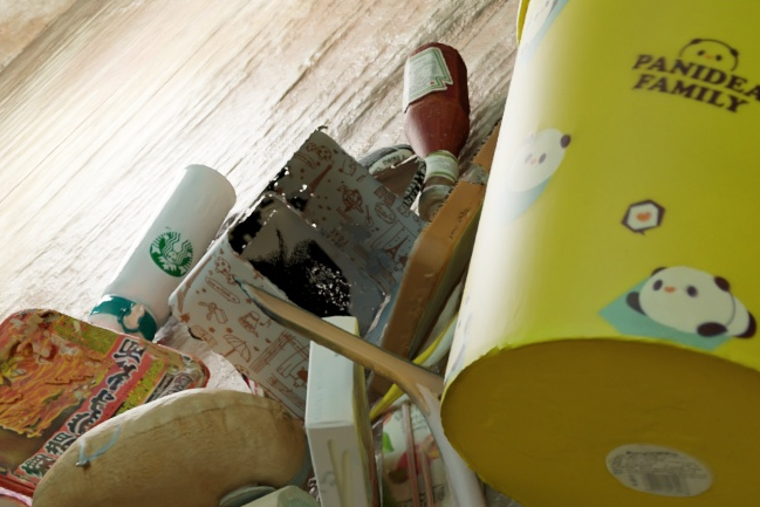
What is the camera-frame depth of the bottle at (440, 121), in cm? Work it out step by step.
Edges: (424, 45), (436, 214)
Real size across the line of sight ~ 14.3 cm
Apparent size = sqrt((436 - 424)**2 + (214 - 45)**2) = 169 px
Focal length ~ 1070 px
Depth = focal length * real size / apparent size = 1070 * 14.3 / 169 = 90.5 cm
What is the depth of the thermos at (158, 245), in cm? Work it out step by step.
Edges: (221, 173), (116, 331)
Real size across the line of sight ~ 18.5 cm
Apparent size = sqrt((221 - 116)**2 + (331 - 173)**2) = 190 px
Depth = focal length * real size / apparent size = 1070 * 18.5 / 190 = 104.2 cm
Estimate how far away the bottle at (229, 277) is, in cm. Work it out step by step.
Edges: (186, 326), (253, 266)
Real size across the line of sight ~ 7.1 cm
Apparent size = sqrt((253 - 186)**2 + (326 - 266)**2) = 90 px
Depth = focal length * real size / apparent size = 1070 * 7.1 / 90 = 84.4 cm
